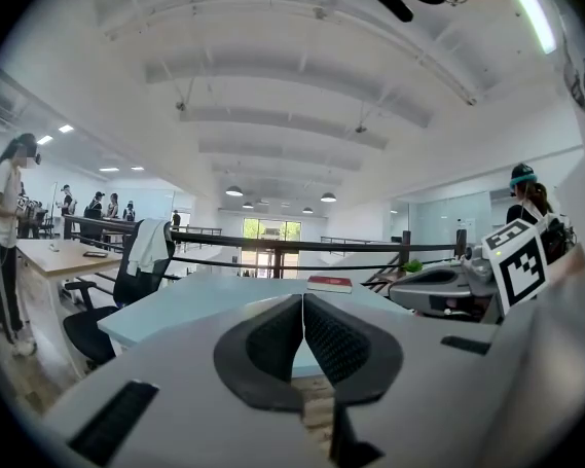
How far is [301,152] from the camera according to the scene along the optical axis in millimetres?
4737

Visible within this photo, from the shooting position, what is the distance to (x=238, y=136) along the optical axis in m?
3.939

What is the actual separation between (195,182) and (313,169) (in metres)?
4.199

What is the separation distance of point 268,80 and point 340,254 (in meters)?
6.148

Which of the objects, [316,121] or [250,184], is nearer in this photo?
[316,121]

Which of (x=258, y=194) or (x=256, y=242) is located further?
(x=258, y=194)

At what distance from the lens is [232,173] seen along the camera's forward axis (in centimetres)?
559.5

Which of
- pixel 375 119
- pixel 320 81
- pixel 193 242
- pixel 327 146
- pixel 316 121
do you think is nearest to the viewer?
pixel 193 242

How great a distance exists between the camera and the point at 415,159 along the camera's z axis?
3038mm

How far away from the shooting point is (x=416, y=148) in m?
2.918

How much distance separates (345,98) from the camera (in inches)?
93.57

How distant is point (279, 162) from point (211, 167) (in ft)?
8.962

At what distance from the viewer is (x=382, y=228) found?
445.3 cm

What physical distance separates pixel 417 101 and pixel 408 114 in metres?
0.383

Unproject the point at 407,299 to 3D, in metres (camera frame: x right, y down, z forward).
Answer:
(0.136, 0.082, 0.152)

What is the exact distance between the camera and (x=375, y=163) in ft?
14.477

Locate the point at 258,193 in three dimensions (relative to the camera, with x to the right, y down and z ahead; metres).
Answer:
(-1.434, -1.667, 6.290)

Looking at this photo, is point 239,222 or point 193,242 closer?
point 193,242

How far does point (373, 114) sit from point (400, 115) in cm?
63.2

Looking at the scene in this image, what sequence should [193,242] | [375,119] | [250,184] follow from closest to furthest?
1. [193,242]
2. [375,119]
3. [250,184]

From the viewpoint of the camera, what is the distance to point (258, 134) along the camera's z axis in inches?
152.45

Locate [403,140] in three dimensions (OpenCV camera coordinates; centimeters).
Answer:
(307.2, -257.2, 323.4)

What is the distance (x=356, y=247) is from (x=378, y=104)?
2959mm
